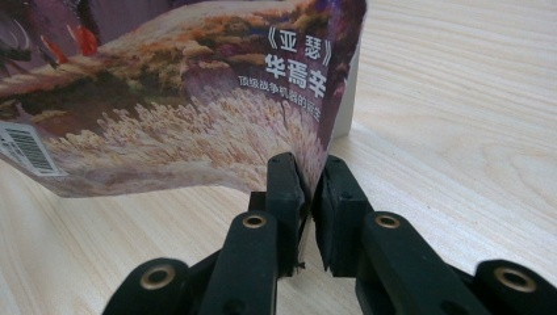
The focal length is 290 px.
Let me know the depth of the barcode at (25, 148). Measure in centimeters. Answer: 13.0 cm
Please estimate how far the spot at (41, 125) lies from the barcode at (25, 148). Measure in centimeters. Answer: 2.6 cm
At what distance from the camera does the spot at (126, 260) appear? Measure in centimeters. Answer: 14.5 cm
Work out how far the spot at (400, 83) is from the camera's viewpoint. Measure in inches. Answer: 7.5 in
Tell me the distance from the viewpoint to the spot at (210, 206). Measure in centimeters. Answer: 15.7 cm
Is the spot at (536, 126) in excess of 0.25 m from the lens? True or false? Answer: false
